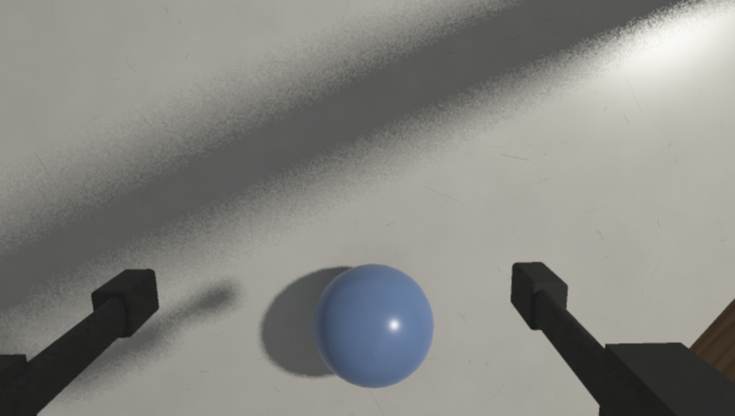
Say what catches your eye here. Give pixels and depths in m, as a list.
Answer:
- ball [373, 326]: 0.235 m

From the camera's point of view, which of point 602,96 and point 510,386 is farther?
point 510,386

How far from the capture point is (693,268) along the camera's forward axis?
304 millimetres

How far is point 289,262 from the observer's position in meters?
0.295

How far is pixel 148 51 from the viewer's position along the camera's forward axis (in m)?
0.274

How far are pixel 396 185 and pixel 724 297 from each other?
22.2 cm

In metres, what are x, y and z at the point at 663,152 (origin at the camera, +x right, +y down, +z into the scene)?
(0.179, -0.034, 0.292)

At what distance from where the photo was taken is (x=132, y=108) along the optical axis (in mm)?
278

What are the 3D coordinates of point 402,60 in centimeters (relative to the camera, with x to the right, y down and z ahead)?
(2.0, -8.5, 27.9)

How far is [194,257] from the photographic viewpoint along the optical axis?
0.293 meters

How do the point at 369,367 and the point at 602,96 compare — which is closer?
the point at 369,367

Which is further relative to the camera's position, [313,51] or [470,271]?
[470,271]

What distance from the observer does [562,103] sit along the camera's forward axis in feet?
0.937

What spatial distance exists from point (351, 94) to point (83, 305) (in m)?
0.207

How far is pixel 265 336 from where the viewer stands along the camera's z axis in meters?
0.302

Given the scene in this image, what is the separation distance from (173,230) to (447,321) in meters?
0.177

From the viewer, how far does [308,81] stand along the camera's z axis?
27.9 cm

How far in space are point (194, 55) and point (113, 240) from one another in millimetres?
120
